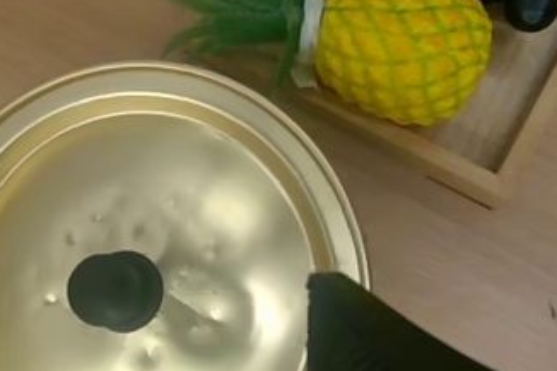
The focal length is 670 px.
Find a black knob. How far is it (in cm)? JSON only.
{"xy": [117, 289], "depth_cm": 21.3}
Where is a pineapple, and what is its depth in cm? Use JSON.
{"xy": [397, 48], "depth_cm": 24.5}
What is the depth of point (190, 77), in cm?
24.9
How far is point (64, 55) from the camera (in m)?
0.343
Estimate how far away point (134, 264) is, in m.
0.222
